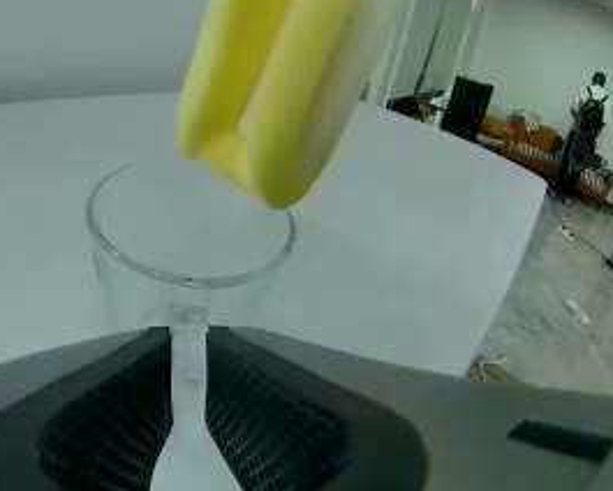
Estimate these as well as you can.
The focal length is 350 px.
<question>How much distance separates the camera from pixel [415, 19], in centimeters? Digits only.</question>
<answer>225.6</answer>
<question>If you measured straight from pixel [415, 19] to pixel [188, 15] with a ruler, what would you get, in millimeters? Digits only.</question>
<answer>2280</answer>
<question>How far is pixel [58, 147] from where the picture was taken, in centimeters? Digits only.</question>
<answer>30.0</answer>
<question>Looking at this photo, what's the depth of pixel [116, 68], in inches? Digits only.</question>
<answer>19.7</answer>
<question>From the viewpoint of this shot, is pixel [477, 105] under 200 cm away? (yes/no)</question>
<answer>No.</answer>
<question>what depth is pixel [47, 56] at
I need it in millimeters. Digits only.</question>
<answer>387</answer>
